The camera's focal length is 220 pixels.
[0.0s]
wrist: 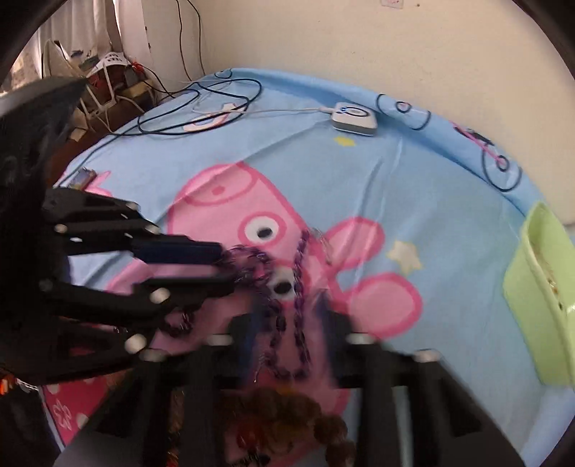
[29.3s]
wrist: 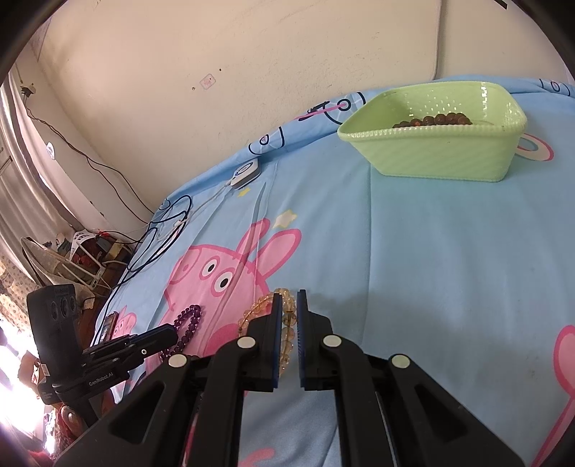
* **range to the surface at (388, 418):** 5.3 centimeters
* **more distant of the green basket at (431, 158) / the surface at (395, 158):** The surface at (395, 158)
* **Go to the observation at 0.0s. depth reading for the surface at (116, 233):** 9.8 centimeters
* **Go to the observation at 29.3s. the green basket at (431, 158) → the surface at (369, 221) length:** 7.4 centimeters
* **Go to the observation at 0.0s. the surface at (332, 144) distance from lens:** 22.7 centimeters
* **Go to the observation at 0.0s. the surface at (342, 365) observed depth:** 6.6 centimeters
